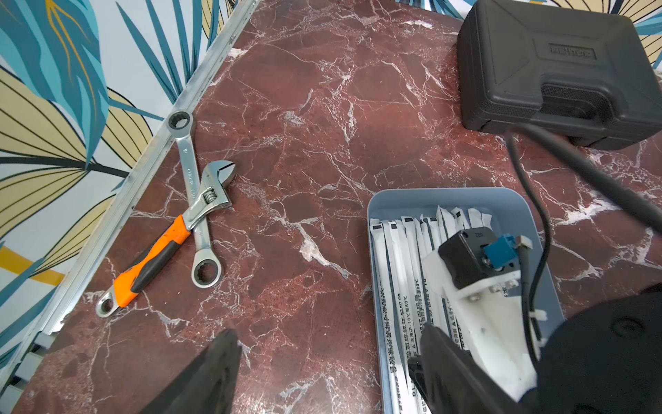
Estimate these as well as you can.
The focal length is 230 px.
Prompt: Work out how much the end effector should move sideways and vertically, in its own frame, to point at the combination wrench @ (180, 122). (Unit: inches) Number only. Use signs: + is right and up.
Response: [-8.4, 1.5]

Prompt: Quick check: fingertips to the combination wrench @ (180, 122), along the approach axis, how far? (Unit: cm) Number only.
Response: 28.1

